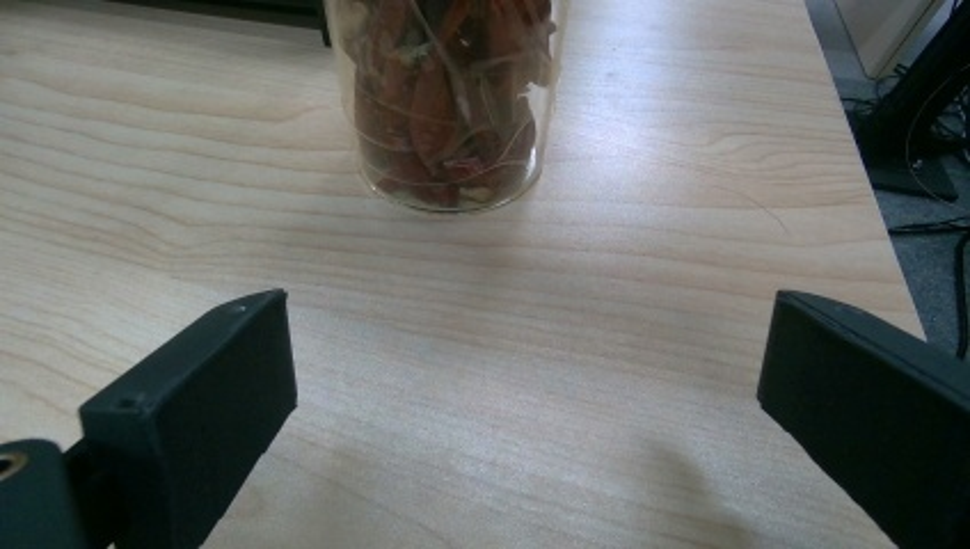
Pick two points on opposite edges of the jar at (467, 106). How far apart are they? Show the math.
Actual size ≈ 6.0 cm
Opposite edges: (344, 106), (550, 106)
Apparent size = 550 − 344 = 206 px
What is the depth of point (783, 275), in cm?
14.5
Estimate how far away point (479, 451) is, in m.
0.111
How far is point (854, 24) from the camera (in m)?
1.579
